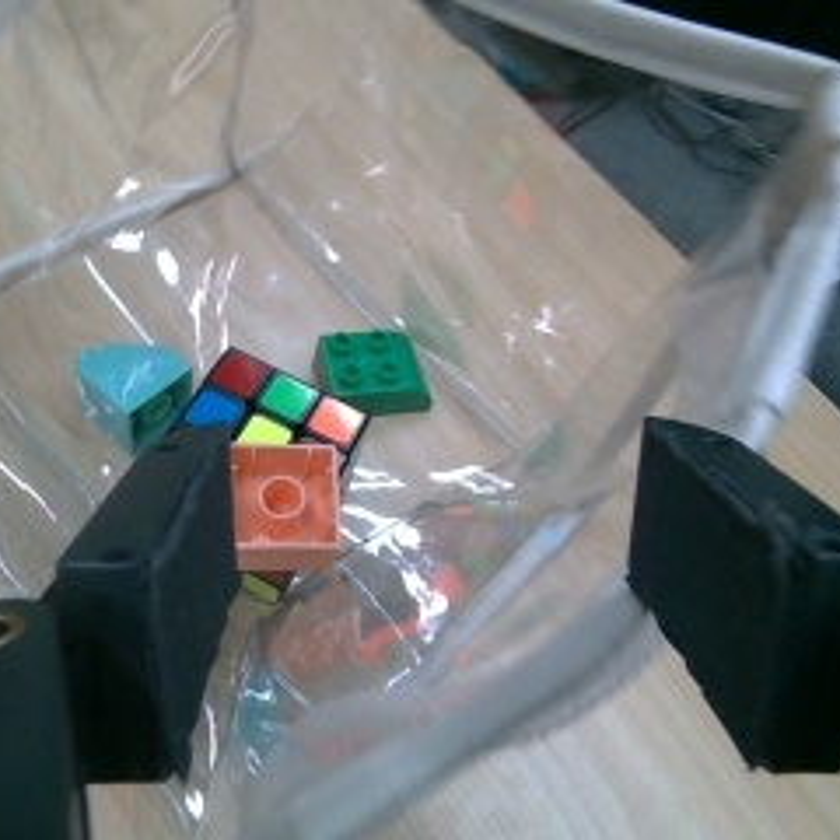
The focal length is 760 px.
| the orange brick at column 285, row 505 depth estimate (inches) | 8.6 |
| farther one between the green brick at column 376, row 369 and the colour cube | green brick |
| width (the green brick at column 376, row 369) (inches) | 1.8 |
